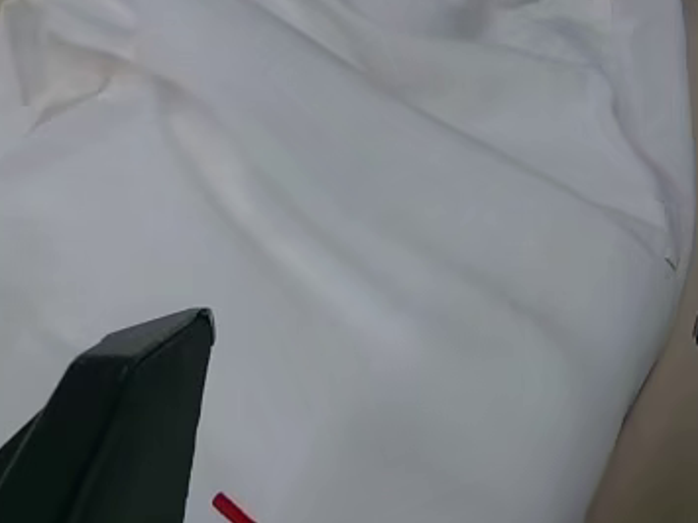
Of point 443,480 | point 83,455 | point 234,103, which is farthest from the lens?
point 234,103

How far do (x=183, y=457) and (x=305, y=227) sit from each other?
0.498ft

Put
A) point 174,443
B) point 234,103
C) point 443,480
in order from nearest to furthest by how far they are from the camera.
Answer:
point 174,443 < point 443,480 < point 234,103

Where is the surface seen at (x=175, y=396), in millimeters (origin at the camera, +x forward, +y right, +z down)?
(91, -20, 16)

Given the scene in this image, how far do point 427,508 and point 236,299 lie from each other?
0.086m

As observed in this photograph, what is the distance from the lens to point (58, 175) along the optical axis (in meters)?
0.276

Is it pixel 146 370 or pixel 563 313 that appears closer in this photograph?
pixel 146 370

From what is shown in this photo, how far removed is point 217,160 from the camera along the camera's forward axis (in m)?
0.257

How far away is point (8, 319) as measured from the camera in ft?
0.806

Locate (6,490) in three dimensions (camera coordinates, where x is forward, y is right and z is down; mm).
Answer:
(64, -28, 19)

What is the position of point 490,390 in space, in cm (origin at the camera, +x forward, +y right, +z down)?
(20.0, 3.6, 3.3)

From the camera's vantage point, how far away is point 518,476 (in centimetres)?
18.6

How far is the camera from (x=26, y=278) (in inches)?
9.98

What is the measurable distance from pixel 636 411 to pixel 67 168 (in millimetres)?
203

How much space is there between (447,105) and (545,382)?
0.343 feet

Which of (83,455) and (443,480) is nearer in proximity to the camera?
(83,455)

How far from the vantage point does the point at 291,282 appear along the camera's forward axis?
234 millimetres

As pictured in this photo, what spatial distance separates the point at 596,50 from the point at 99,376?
0.740 feet

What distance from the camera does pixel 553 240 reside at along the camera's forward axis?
0.717 feet

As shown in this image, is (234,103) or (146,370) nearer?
(146,370)

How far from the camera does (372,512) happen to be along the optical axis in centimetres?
18.9

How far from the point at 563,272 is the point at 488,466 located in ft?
0.194

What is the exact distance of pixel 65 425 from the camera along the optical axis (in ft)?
0.229
